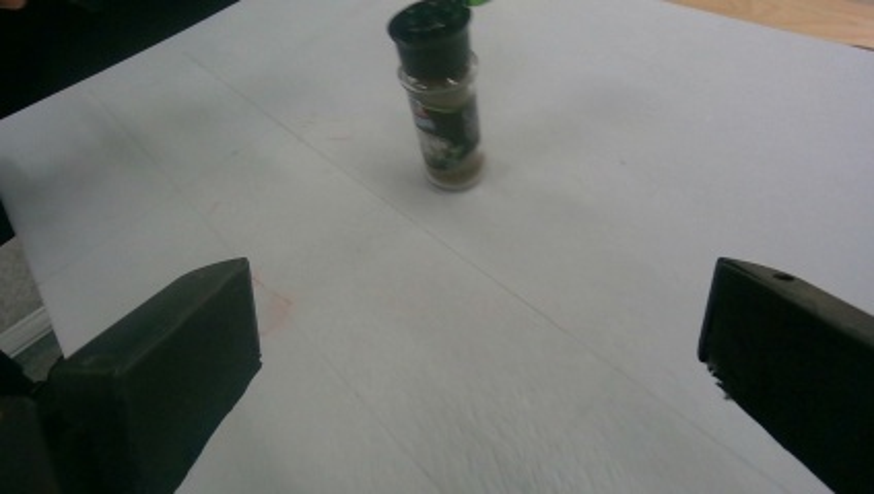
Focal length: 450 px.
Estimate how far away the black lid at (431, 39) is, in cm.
21.3
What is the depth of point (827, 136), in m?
0.27
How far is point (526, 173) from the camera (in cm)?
28.8
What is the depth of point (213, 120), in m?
0.38
